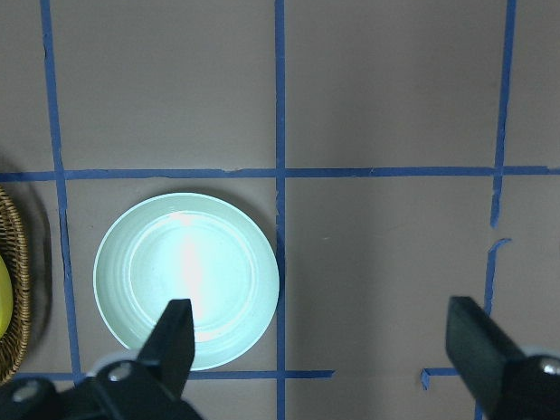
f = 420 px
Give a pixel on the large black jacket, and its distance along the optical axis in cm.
I can't tell, because I don't see any large black jacket.
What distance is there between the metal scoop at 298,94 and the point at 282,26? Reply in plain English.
The camera can't see the metal scoop from here.
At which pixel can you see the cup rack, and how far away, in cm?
The camera can't see the cup rack from here.
